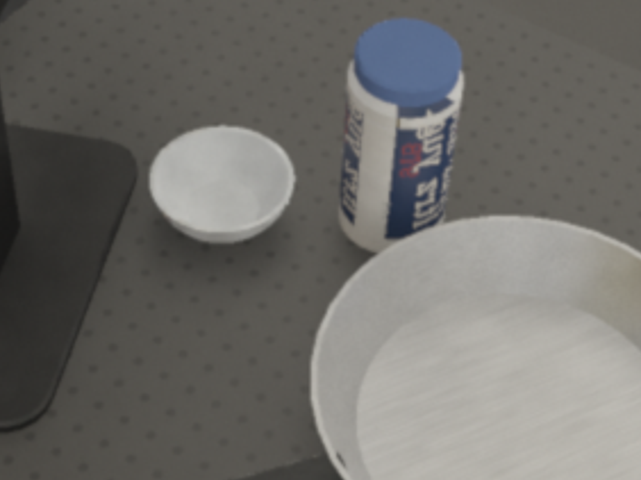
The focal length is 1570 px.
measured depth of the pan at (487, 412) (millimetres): 902
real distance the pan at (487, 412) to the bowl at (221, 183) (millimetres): 233
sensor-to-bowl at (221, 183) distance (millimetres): 1008
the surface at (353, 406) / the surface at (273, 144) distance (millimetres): 187
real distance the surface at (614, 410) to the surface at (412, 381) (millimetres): 118
